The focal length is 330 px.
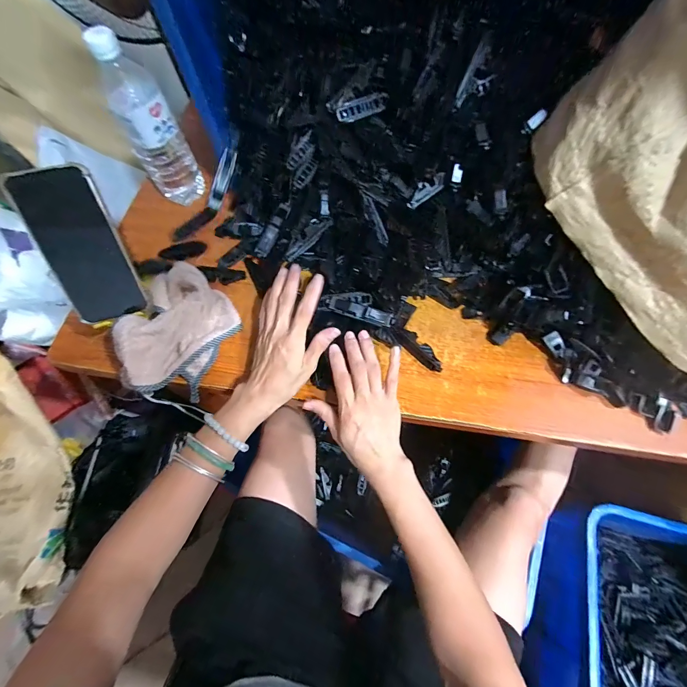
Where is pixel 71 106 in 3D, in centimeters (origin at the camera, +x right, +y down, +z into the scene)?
(-71.5, -62.2, 87.7)

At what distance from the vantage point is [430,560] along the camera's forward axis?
1.045 ft

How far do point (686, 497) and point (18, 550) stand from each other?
1.102 m

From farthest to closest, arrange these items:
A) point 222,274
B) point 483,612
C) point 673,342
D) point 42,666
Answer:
1. point 222,274
2. point 673,342
3. point 483,612
4. point 42,666

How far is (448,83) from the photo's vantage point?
1.278 feet

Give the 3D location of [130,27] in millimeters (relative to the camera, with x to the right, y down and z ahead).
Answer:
(-358, -531, 559)

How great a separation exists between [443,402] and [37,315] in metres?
0.585

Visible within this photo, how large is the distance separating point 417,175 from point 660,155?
0.237 metres

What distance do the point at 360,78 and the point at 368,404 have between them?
15.69 inches

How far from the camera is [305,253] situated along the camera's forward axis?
450mm

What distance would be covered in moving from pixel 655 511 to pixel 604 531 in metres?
0.201

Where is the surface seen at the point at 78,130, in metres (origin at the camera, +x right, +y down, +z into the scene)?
(-0.719, -0.578, 0.904)

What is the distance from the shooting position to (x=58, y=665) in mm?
222

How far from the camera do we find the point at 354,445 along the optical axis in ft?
1.163

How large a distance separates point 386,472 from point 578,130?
39.7 cm

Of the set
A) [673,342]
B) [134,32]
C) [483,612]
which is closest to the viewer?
[483,612]

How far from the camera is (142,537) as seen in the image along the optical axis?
0.975 ft

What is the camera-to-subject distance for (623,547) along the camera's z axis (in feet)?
2.362

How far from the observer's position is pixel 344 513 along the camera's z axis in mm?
822

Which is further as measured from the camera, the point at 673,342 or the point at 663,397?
the point at 663,397

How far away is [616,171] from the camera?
314 mm

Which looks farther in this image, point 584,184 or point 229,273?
point 229,273
